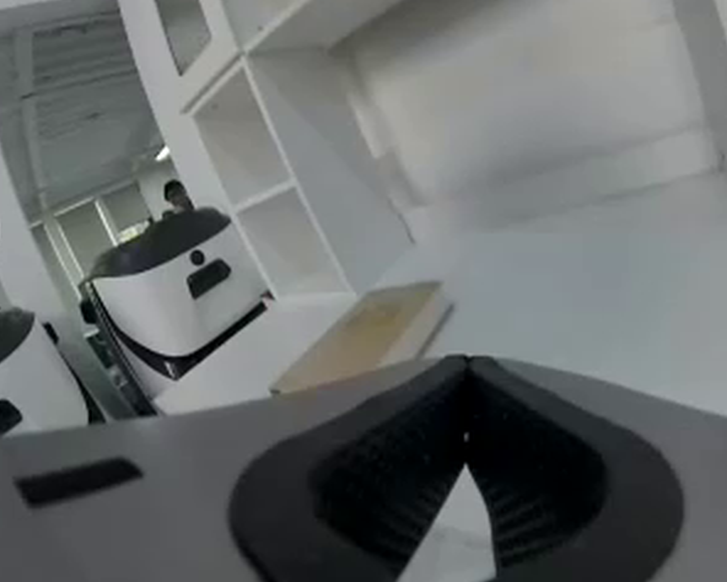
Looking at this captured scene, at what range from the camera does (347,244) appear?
763mm

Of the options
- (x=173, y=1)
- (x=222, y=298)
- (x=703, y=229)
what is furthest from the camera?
(x=222, y=298)

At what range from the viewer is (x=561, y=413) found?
75 millimetres

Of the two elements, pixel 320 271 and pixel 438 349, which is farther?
pixel 320 271

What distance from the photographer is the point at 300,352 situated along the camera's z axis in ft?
2.18

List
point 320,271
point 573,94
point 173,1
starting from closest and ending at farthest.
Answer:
1. point 573,94
2. point 173,1
3. point 320,271

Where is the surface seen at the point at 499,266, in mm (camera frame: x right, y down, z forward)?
(217, -34, 575)

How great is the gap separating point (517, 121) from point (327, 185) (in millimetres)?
403

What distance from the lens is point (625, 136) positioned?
51.0 cm

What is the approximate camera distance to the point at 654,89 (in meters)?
0.43

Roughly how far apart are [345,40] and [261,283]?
94.1 centimetres

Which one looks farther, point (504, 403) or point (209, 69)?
point (209, 69)

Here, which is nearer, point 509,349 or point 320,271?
point 509,349

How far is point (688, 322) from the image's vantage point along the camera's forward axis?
0.27m

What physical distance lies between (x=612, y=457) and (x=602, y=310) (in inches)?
14.47

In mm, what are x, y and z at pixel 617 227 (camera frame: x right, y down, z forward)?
(383, -81, 472)

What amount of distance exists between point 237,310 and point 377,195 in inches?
30.38

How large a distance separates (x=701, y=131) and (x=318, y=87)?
75.7 centimetres

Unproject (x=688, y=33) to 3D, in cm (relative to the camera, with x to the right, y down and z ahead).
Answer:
(46.6, -36.0, 31.1)

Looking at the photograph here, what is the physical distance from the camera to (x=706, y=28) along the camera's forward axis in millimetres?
241

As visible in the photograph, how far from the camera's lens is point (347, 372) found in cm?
44.6

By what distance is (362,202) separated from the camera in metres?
0.80

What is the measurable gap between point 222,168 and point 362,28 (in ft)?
1.53
